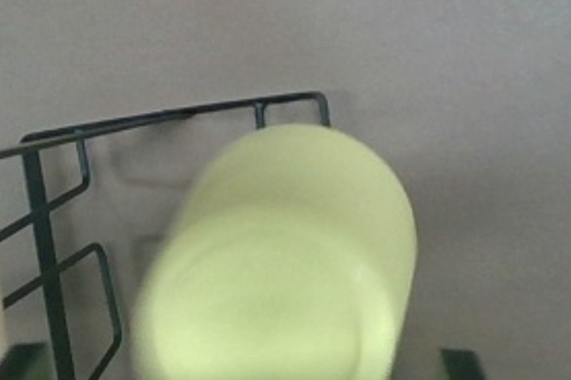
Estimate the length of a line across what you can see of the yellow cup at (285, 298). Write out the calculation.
Actual span ~ 5.1 cm
Endpoints: (167, 239), (392, 352)
Apparent span = sqrt((392 - 167)**2 + (352 - 239)**2) = 252 px
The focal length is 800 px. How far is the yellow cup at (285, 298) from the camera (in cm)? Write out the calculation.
Depth = focal length * actual span / apparent span = 800 * 5.1 / 252 = 16.2 cm
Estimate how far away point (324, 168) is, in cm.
20.3
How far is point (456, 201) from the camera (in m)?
0.32
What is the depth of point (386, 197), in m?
0.23
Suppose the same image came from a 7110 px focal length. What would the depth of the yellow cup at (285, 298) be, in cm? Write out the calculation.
Depth = focal length * actual span / apparent span = 7110 * 5.1 / 252 = 143.9 cm
